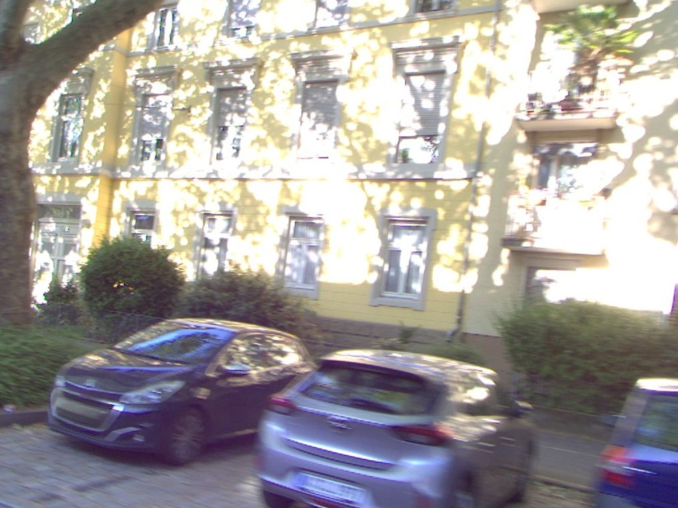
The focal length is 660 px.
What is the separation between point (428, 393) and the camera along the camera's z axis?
16.4 ft

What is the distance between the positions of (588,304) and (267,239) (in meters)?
9.34

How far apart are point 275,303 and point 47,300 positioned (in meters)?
7.73

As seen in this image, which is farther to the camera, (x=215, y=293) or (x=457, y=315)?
(x=457, y=315)

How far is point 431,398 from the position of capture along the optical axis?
494 centimetres

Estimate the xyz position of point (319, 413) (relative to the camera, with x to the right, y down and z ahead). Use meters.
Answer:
(-0.14, 1.17, 4.93)

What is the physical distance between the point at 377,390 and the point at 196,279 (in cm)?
1230

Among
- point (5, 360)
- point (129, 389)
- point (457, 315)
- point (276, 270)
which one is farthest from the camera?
point (276, 270)

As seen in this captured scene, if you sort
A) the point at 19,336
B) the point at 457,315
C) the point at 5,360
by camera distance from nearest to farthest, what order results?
the point at 5,360 < the point at 19,336 < the point at 457,315

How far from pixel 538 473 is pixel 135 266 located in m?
12.0

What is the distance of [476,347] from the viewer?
16549mm

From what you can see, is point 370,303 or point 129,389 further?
point 370,303

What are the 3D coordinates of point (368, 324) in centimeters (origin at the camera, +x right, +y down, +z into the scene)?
(76, 182, 1773)

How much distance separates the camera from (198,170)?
830 inches

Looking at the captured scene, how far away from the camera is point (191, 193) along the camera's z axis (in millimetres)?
21101

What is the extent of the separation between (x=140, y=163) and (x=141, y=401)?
1744 cm

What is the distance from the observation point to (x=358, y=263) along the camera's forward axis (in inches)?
719

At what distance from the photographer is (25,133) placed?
8.98m

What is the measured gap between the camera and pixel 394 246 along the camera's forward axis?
18.1 m

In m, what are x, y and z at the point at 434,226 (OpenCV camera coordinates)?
(2.43, -0.66, 17.46)

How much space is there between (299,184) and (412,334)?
5.51m

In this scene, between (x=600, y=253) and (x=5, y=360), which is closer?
(x=5, y=360)

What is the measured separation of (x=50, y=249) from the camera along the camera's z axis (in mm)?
23180
